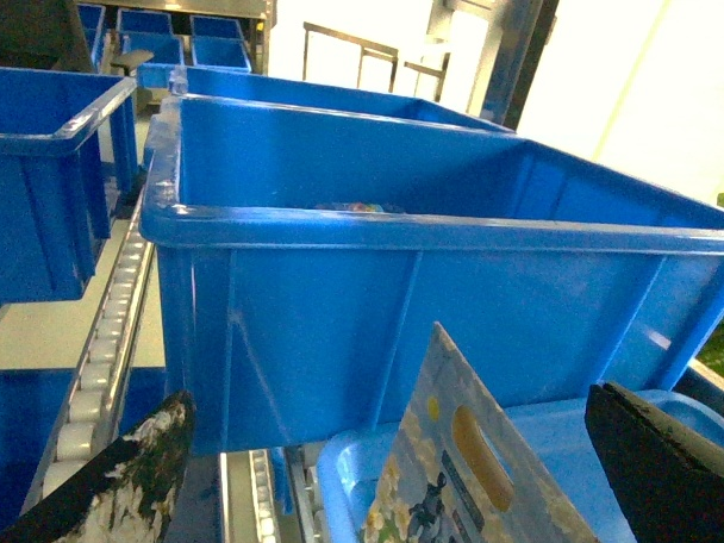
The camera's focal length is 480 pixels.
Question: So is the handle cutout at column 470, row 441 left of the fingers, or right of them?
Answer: right

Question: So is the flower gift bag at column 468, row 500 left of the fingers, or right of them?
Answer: right

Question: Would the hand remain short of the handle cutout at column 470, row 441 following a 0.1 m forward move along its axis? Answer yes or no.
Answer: no

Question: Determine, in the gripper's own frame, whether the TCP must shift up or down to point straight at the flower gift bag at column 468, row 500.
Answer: down

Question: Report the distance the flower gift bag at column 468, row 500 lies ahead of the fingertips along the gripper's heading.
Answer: ~0.046 m

